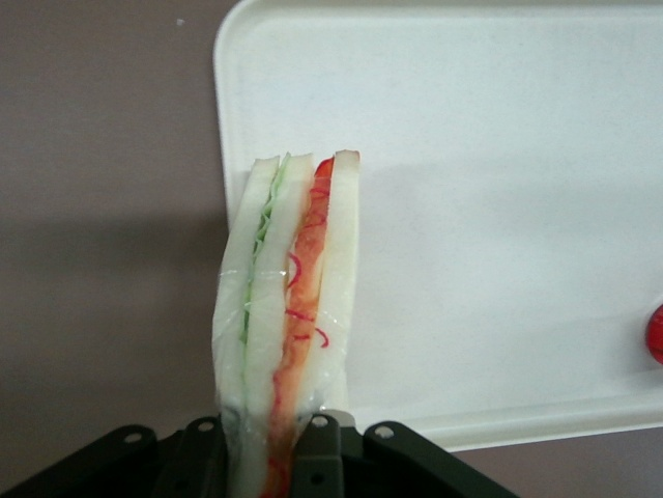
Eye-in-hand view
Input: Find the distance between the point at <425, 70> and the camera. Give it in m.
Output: 0.223 metres
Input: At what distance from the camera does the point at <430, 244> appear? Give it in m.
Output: 0.241 metres
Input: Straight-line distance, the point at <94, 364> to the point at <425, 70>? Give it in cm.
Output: 25.5 centimetres
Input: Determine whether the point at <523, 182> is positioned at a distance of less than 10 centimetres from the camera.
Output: nope
